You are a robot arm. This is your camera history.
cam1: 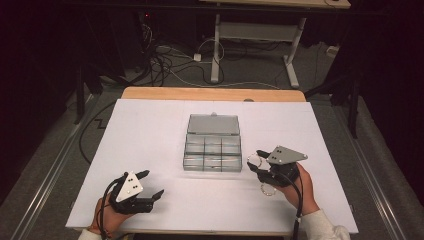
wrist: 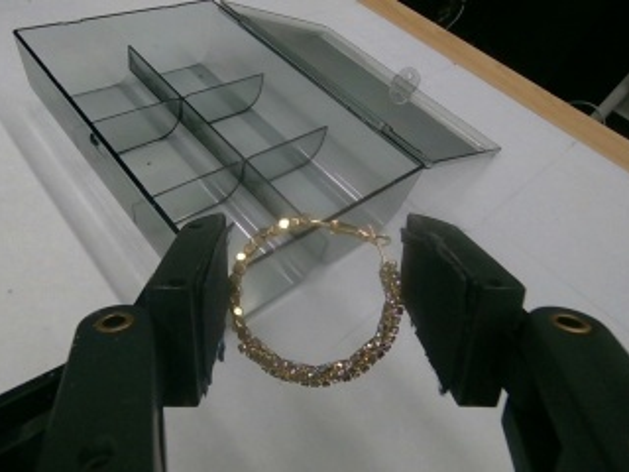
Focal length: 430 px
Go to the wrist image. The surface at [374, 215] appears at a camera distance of 208mm.
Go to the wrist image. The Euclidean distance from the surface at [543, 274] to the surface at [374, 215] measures 111mm.
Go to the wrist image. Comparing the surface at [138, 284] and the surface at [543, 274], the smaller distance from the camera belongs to the surface at [138, 284].
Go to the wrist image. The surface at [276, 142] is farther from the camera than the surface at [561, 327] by 192mm.
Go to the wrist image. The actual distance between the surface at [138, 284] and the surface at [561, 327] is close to 163mm.
